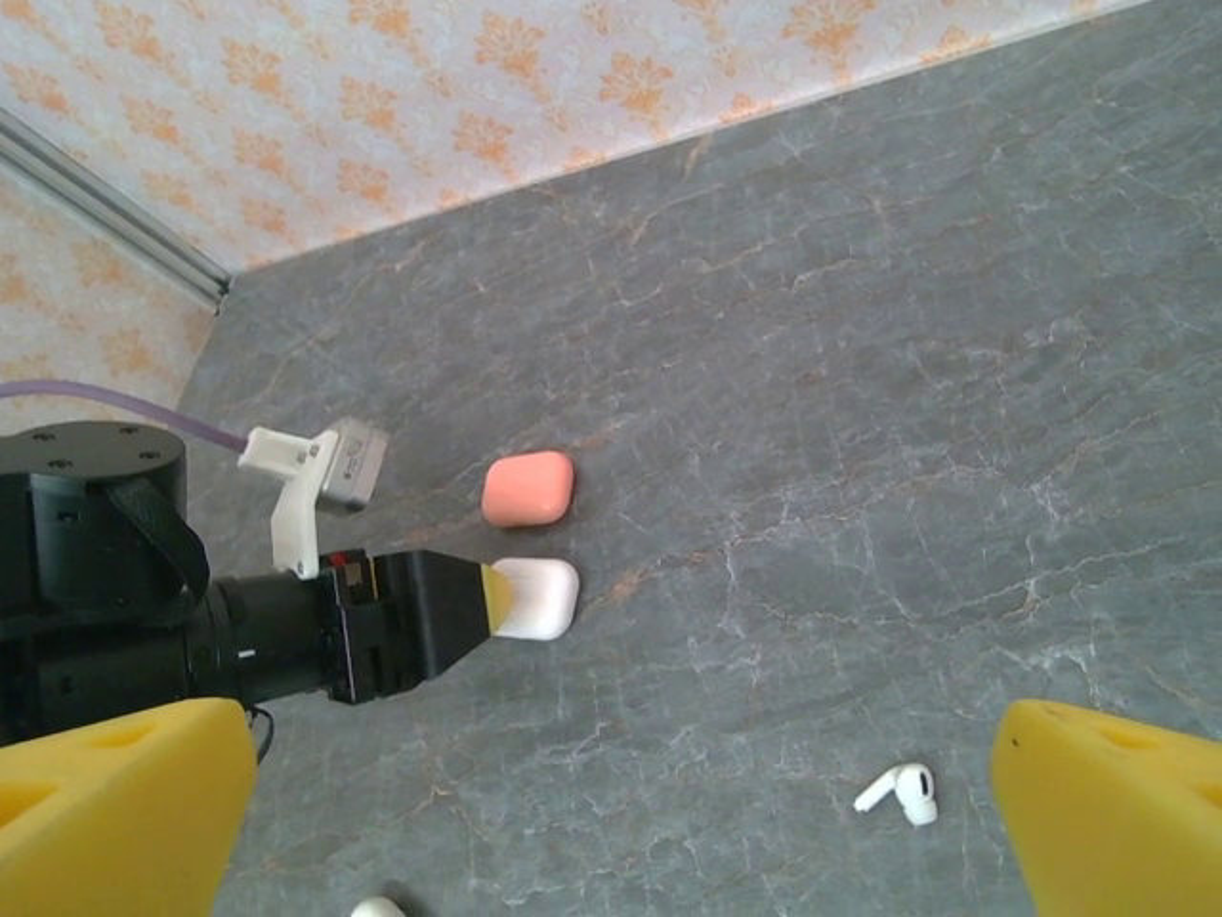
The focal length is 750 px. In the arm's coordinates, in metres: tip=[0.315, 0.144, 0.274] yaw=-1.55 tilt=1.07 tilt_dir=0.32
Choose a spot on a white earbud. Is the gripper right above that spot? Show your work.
White earbud: at (909, 782)
Where the gripper would land: (938, 845)
Gap right in the picture ≈ -0.006 m
Gap up in the picture ≈ 0.022 m
Picture right, in the arm's axes = (cos(yaw), sin(yaw)) = (cos(-1.55), sin(-1.55)) = (0.021, -1.000)
Picture up, in the arm's axes = (-sin(yaw), cos(yaw)) = (1.000, 0.021)
Move = gap right × picture right + gap up × picture up = -0.006 × (0.021, -1.000) + 0.022 × (1.000, 0.021) = (0.022, 0.006) m
Target = tip + move = (0.315, 0.144) + (0.022, 0.006) = (0.337, 0.150) m
Distance to move = √(0.022² + 0.006²) = 0.023 m
Lined up (within 0.02 m)? 0.023 ≥ 0.02, so no
